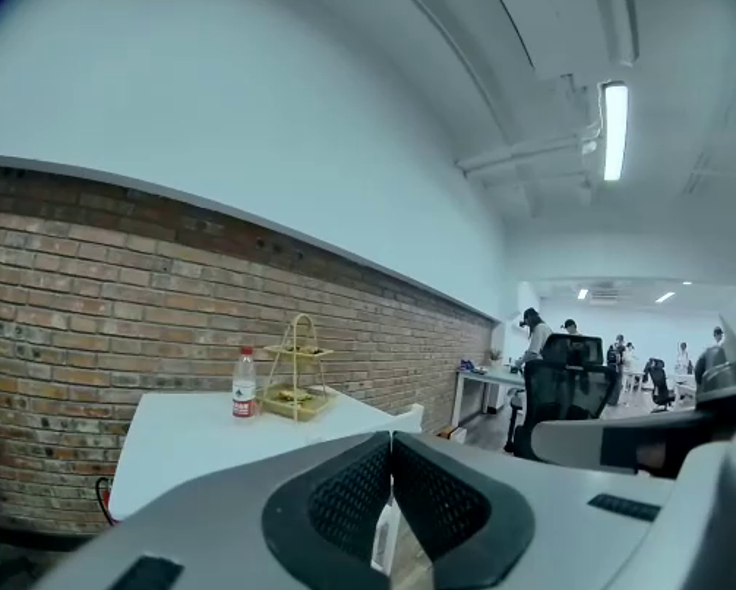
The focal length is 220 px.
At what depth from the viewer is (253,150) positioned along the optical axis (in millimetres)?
774

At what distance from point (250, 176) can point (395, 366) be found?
1.343 meters

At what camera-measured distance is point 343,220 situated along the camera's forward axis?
105.6 cm

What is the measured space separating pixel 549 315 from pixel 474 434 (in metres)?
4.213

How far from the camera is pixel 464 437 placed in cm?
185.4

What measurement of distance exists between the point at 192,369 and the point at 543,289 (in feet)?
20.185

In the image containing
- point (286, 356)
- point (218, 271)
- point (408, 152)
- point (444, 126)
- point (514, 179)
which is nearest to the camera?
point (286, 356)

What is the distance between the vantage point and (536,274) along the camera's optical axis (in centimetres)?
262.3

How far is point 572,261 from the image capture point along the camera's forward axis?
2.286 meters

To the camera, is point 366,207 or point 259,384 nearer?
point 259,384

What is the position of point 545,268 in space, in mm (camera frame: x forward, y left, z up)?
(2550, -2427, 435)

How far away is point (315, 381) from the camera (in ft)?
3.443

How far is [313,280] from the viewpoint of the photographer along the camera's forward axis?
108.7 cm

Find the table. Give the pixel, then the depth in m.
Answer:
(195, 442), 0.390 m

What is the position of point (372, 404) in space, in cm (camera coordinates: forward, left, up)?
(129.6, -2.0, -69.4)

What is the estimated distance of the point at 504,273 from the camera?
9.657 feet

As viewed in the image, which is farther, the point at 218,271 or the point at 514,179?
the point at 514,179

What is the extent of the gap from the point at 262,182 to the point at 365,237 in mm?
545
